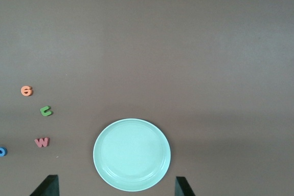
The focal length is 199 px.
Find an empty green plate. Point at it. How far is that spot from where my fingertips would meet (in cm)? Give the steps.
Where the fingertips would meet: at (118, 180), depth ≈ 16.4 cm
Empty green plate: at (131, 155), depth ≈ 52.4 cm
Ahead = object depth − fingertip depth = 52.4 − 16.4 = 36.0 cm
Right of the fingertips ≈ 1.1 cm
Down from the fingertips ≈ 6.3 cm
Distance = √(ahead² + right² + down²) = √(36.0² + 1.1² + 6.3²) = 36.6 cm
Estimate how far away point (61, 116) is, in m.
0.518
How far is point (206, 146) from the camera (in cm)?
51.8
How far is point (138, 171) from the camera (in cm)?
53.2
